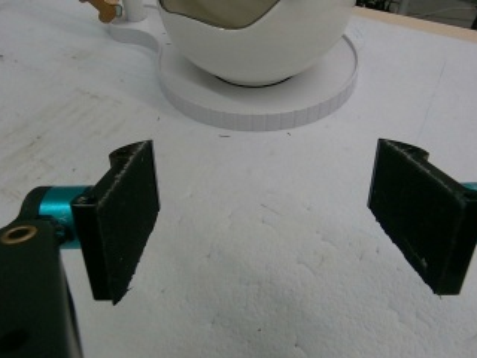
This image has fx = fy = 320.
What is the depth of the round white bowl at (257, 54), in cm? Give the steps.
Physical size ≈ 10.9 cm
Edges: (172, 43), (336, 43)
Size in the image = 336 − 172 = 164 px
Depth = focal length × physical size ÷ size in the image = 320 × 10.9 ÷ 164 = 21.3 cm
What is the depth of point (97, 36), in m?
0.330
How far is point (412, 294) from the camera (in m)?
0.150
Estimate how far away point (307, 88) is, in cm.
23.9
